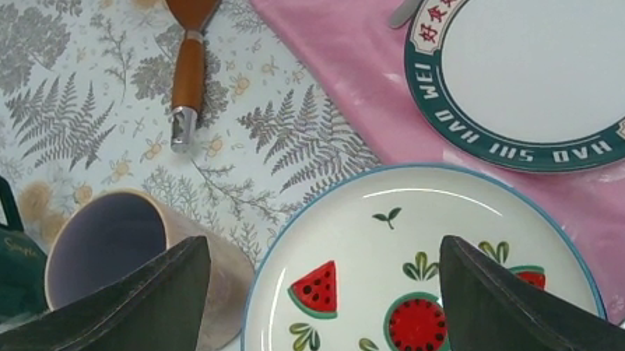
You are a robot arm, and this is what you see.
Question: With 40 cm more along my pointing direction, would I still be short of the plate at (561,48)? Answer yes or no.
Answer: no

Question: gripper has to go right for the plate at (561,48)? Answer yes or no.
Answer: yes

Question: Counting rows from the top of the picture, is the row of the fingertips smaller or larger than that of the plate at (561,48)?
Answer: larger

